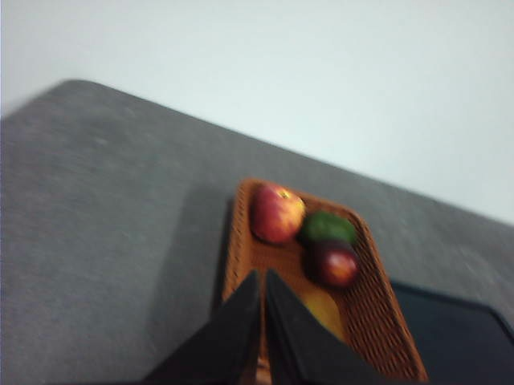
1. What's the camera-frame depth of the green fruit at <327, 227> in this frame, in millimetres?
~484 millimetres
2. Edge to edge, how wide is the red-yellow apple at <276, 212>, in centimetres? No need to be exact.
~7 centimetres
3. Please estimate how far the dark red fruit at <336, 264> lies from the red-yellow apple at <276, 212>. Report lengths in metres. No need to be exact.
~0.09 metres
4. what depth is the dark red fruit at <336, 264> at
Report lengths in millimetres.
~428 millimetres
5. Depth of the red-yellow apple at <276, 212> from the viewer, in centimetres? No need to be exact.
~45 centimetres
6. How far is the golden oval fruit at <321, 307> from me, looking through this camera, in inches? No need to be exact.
~14 inches
